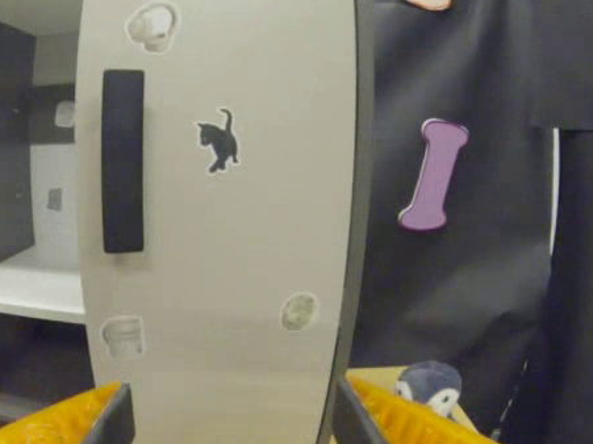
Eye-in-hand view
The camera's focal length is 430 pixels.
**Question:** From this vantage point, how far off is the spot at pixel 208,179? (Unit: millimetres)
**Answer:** Roughly 347 mm.

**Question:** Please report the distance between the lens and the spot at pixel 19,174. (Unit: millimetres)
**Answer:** Approximately 584 mm.

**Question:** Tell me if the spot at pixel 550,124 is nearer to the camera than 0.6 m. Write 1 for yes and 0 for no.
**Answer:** 0

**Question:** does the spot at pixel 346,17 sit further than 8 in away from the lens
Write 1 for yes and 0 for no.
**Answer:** 1

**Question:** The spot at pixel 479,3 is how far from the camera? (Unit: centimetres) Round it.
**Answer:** Roughly 90 cm from the viewpoint.

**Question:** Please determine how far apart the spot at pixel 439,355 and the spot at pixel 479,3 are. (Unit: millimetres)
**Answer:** roughly 1094 mm

